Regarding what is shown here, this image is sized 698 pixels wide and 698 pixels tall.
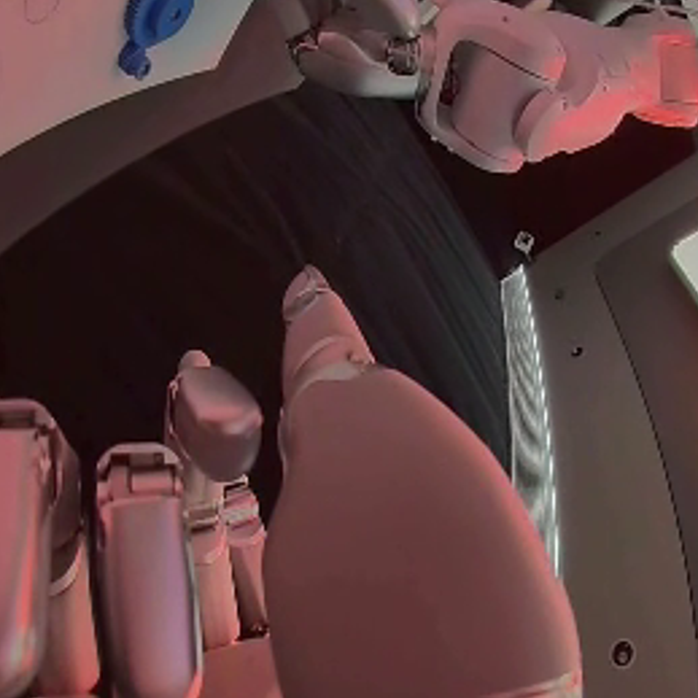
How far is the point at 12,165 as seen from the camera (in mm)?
183

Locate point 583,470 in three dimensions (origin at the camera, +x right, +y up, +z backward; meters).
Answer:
(1.013, -0.372, -1.354)

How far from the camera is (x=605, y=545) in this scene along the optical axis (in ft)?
3.632

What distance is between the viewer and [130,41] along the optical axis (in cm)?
20.9

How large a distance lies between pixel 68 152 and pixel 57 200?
0.167ft

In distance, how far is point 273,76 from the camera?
570mm

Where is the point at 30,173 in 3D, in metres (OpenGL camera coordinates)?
(-0.244, 0.125, -0.210)

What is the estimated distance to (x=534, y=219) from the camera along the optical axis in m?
2.404

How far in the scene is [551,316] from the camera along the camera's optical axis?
2.036 metres

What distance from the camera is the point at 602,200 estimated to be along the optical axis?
7.229ft

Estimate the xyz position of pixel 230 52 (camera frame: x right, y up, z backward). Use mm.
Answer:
(-132, 295, -382)

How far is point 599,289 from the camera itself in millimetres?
1875

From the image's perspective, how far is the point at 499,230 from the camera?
8.227ft

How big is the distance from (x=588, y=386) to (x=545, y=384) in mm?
239

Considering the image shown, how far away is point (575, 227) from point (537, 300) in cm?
63.0

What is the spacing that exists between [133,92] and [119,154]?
0.257 ft
